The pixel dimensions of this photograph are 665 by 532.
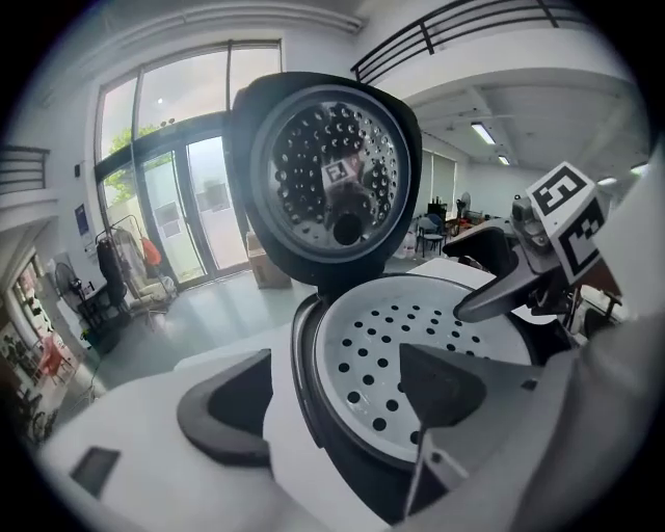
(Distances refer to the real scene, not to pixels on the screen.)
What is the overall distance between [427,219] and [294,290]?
10.212ft

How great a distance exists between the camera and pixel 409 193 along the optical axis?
22.8 cm

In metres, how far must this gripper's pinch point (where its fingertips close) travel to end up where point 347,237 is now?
0.143

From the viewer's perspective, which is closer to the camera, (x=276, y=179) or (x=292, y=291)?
(x=276, y=179)

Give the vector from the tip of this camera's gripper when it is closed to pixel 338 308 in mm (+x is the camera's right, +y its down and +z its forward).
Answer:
(-5, -17, 36)

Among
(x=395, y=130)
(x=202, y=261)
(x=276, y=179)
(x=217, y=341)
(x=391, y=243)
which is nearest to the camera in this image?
(x=276, y=179)

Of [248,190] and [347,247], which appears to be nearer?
[248,190]

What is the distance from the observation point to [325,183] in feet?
0.430

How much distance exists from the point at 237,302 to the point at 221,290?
1.849 feet

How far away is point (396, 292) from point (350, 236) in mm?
100

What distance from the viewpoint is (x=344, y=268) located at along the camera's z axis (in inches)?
8.65

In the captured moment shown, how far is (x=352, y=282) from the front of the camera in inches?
9.38

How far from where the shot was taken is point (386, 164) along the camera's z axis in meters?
0.192

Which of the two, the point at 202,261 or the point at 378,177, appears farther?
the point at 202,261

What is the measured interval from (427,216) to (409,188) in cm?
395.3

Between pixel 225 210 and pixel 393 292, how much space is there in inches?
114.30

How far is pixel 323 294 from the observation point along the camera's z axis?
22.4 cm

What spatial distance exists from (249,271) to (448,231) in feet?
16.731

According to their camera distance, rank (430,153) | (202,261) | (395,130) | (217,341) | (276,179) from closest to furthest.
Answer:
(276,179), (395,130), (217,341), (202,261), (430,153)

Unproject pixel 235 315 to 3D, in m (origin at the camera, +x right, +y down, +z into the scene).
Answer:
(-1.200, 0.551, 1.656)

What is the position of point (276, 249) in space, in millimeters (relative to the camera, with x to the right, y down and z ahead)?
(-64, -21, 164)

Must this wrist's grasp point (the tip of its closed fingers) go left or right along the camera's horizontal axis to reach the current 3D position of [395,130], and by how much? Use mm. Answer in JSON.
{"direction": "right", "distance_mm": 74}

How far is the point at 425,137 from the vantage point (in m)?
2.959

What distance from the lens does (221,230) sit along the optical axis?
2.247 metres

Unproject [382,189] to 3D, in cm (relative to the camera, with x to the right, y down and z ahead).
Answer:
(6.9, -11.7, 20.9)

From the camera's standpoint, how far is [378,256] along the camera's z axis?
0.813ft

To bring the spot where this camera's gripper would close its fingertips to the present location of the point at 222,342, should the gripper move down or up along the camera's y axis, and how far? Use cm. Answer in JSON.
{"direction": "down", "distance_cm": 69.3}
